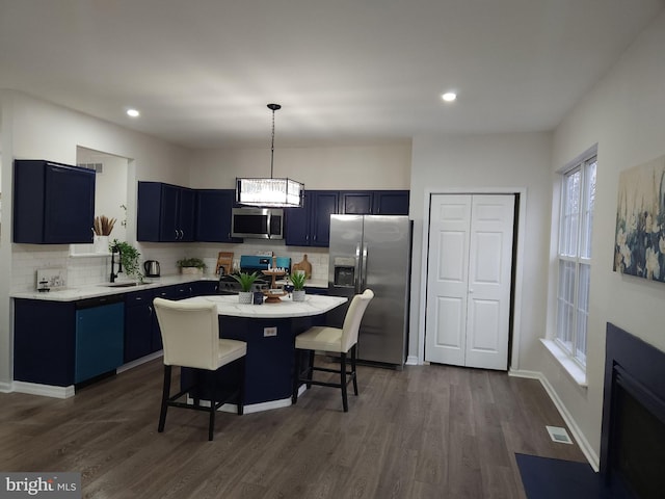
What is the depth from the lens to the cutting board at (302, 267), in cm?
601.6
